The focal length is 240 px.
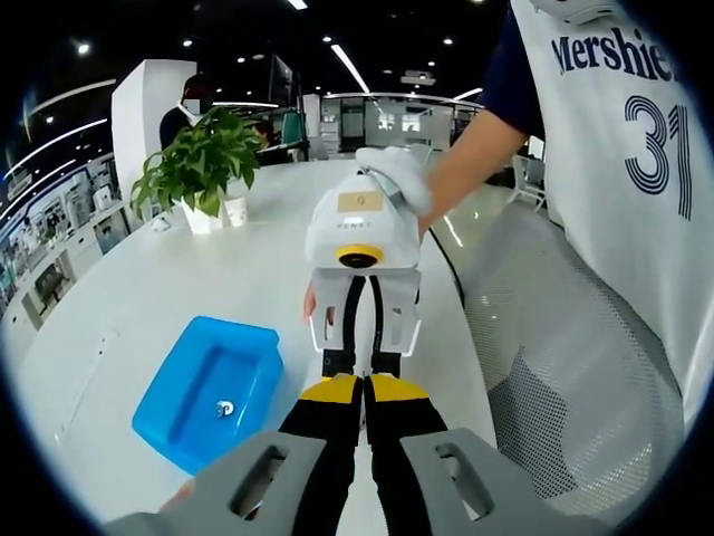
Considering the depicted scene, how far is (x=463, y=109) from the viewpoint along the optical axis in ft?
14.389

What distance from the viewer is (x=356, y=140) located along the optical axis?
16.724 feet

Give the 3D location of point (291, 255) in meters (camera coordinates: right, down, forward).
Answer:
(-0.135, -0.030, 0.453)

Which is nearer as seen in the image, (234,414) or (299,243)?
(234,414)

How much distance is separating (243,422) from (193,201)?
50.2cm

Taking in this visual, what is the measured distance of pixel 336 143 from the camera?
5.175 metres

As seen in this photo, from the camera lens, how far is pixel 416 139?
4895 mm

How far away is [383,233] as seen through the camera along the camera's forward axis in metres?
0.127

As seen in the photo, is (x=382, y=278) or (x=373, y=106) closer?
(x=382, y=278)

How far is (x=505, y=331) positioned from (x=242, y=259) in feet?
1.570

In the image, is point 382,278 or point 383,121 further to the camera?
point 383,121

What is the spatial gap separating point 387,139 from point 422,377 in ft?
19.066

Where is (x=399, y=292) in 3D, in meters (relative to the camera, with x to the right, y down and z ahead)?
(0.030, 0.016, 0.178)

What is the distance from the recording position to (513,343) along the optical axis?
9.36 inches

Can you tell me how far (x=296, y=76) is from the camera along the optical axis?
138.5cm

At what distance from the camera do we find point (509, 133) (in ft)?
0.686

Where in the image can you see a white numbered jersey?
[625,146]

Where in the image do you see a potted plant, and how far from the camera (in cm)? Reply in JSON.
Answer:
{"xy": [202, 168], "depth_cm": 37.6}

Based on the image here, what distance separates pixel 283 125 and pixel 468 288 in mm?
1665
